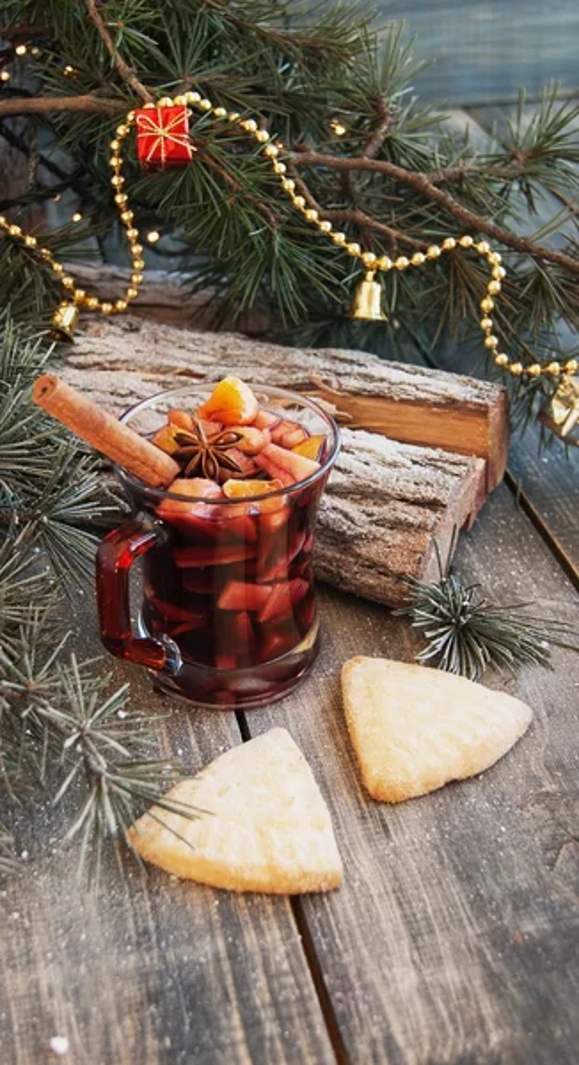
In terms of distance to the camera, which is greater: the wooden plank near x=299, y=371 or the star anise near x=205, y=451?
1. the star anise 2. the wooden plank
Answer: 2
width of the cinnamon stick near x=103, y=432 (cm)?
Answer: 1.3 cm
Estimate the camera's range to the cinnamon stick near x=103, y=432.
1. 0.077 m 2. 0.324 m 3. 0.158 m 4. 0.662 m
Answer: 4
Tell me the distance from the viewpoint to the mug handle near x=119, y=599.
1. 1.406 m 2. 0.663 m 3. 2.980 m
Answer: 2
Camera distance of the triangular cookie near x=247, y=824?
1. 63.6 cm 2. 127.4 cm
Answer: 1
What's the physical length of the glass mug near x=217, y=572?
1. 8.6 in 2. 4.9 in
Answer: 2
